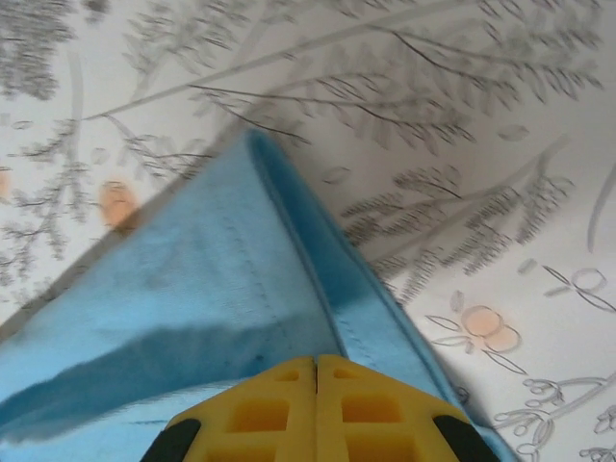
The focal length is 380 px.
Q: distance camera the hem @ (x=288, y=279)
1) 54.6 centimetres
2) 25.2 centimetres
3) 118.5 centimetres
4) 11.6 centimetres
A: 4
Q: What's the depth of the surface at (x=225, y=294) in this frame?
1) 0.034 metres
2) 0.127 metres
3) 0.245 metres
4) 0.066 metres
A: 2
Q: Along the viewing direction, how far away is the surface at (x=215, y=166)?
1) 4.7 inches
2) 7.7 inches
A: 1
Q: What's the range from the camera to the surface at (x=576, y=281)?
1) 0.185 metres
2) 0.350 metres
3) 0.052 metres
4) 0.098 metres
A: 4
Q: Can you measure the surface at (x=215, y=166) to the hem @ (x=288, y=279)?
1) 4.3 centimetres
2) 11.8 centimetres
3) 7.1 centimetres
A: 1
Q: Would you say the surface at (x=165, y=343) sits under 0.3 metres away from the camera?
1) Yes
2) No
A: 1
